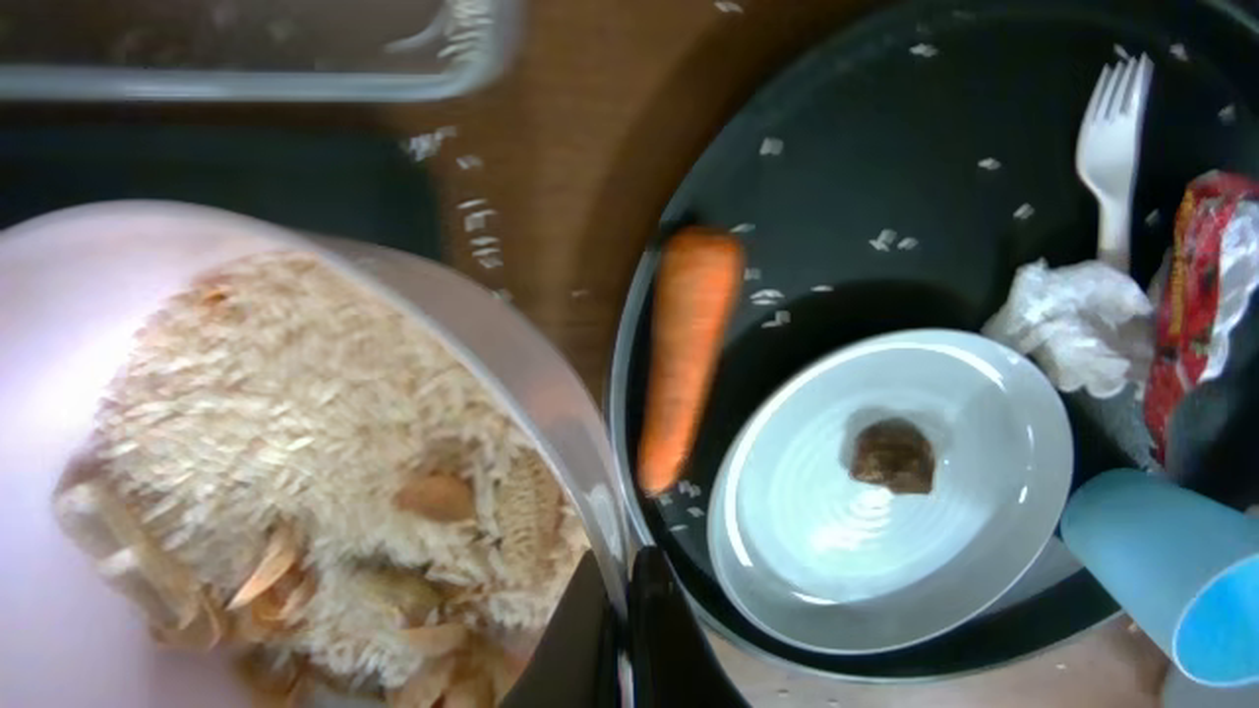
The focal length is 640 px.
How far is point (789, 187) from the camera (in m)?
0.274
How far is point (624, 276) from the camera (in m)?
0.284
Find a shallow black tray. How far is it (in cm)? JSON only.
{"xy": [886, 115], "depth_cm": 26.7}
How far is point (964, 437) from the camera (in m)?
0.324
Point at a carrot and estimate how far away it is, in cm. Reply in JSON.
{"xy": [701, 262], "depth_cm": 25.4}
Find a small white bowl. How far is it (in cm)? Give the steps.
Pixel: (858, 567)
Edge pixels: (719, 577), (1062, 406)
Apparent size = sqrt((1062 - 719)**2 + (577 - 406)**2) = 383 px
Real size ~ 19.3 cm
Distance = focal length * real size / apparent size = 640 * 19.3 / 383 = 32.3 cm
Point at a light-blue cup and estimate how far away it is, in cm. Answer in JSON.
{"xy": [1161, 541], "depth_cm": 29.4}
